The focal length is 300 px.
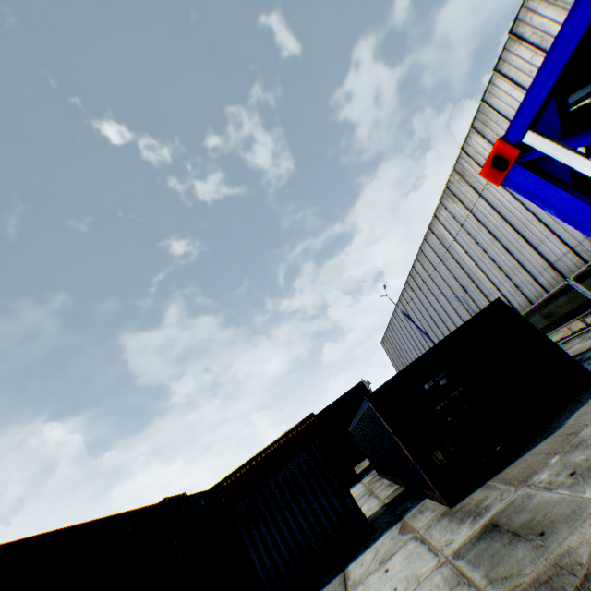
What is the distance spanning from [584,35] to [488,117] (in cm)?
1959

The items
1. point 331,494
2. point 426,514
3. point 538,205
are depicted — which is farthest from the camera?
point 331,494

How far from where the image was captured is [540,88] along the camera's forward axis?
125 centimetres

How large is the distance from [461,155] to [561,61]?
21.5 m

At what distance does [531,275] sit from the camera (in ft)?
55.9

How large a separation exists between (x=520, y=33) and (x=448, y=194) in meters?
9.24

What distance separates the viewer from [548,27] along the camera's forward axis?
39.2ft

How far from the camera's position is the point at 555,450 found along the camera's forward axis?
5.88 metres

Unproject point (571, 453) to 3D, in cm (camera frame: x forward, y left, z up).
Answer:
(537, -501, -288)

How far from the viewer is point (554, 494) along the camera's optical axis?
467 cm

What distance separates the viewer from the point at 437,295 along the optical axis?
27578 mm

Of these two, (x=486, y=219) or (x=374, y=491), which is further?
(x=486, y=219)

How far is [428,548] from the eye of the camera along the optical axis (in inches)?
234

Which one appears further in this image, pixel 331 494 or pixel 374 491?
pixel 374 491

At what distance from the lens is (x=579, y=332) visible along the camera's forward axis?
13.3 m

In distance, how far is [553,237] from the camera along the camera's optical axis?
1498 cm

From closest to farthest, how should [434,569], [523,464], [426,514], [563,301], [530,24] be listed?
1. [434,569]
2. [523,464]
3. [426,514]
4. [530,24]
5. [563,301]

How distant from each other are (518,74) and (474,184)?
592 cm

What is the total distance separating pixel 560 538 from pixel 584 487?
105 centimetres

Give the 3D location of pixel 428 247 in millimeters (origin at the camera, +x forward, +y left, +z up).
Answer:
(26047, -11680, 4273)

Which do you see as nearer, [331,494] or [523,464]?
[523,464]

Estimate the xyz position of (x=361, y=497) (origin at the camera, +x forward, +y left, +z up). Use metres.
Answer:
(15.62, -3.49, -10.67)

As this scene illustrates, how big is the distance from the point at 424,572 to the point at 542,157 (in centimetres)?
686
